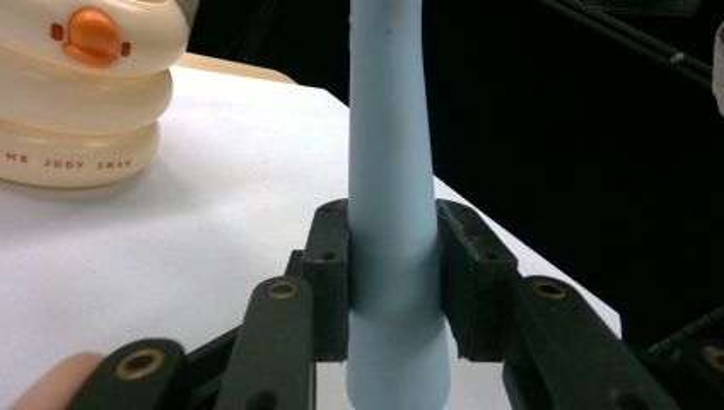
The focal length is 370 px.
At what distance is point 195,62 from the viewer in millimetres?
436

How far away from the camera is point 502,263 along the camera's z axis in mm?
75

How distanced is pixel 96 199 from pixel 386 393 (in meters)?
0.188

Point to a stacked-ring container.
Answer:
(81, 94)

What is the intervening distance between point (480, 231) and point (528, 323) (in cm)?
2.8

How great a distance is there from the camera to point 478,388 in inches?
8.74

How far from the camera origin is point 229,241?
8.65 inches

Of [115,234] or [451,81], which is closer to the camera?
[115,234]

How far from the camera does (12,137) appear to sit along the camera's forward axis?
6.38 inches

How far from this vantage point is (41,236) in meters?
0.165

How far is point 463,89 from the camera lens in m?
0.881

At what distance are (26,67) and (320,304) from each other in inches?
6.55

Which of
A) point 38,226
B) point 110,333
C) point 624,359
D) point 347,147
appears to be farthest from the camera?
point 347,147

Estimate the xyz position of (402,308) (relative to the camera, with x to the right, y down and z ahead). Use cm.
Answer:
(1.0, 2.5, 8.9)

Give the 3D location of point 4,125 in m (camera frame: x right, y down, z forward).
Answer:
(-0.156, -0.035, 0.160)

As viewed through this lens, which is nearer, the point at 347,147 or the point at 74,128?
the point at 74,128

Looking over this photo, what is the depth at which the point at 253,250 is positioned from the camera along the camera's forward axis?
22.5 centimetres

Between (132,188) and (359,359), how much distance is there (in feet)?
0.612
